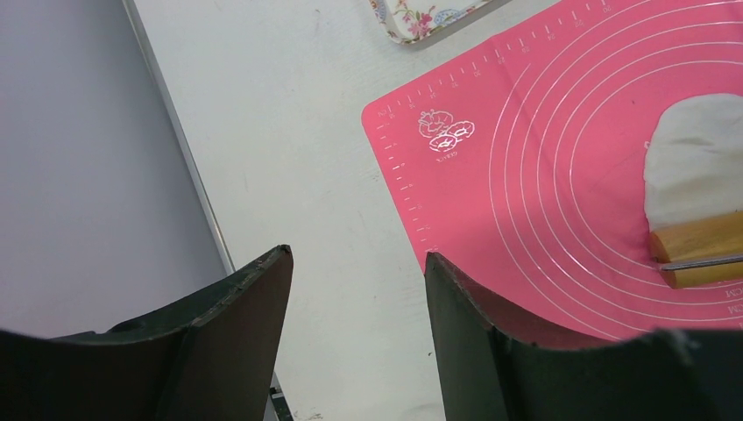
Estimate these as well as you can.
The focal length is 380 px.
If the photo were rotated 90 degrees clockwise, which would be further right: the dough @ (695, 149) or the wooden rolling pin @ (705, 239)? the dough
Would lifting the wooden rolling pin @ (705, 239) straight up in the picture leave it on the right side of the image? yes
